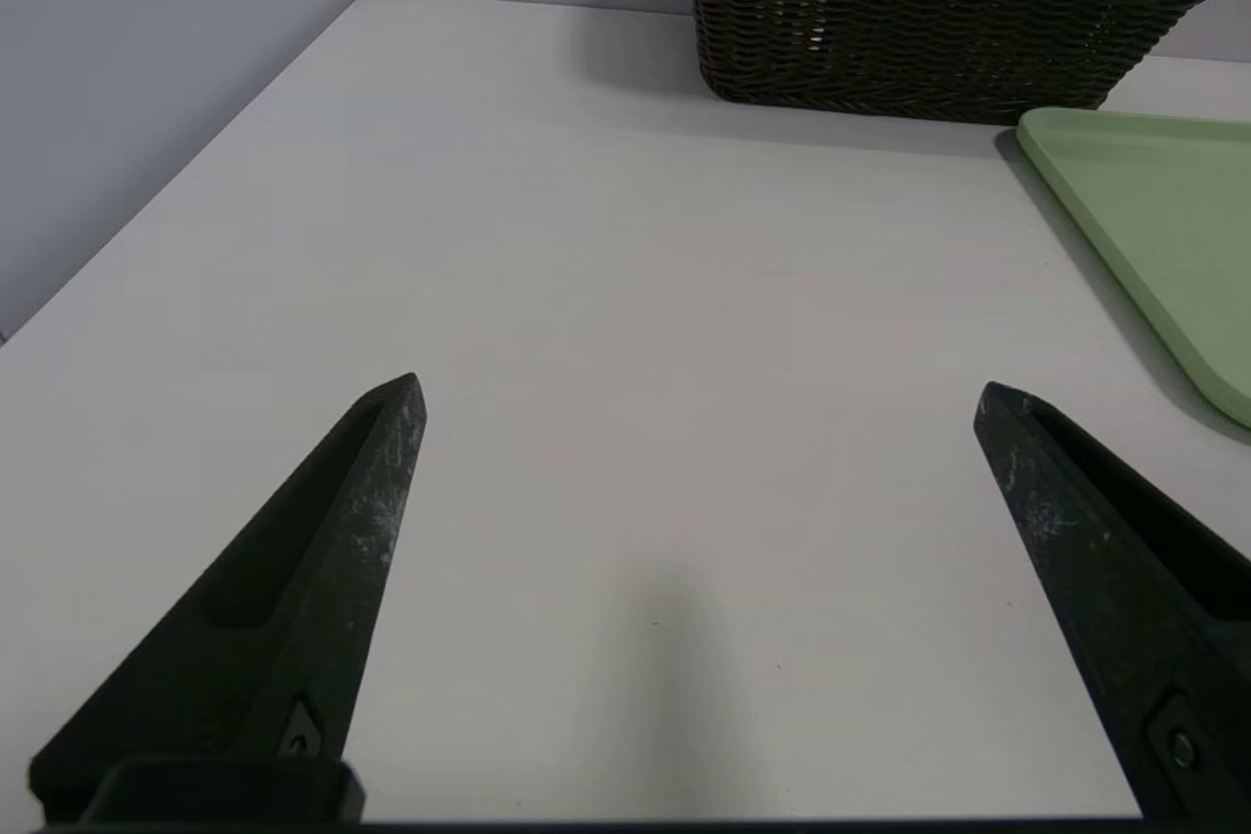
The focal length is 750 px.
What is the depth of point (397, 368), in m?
0.26
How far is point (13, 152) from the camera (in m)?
0.28
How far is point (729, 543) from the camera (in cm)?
21.6
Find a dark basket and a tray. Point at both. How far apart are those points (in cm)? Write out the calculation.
Dark basket: pixel (922, 58), depth ≈ 40.6 cm
Tray: pixel (1235, 232), depth ≈ 36.3 cm
Gap across the image ≈ 17.4 cm
Depth gap = 40.6 - 36.3 = 4.3 cm
Straight-line distance = sqrt(gap across the image^2 + depth gap^2) = sqrt(17.4^2 + 4.3^2) = 17.9 cm
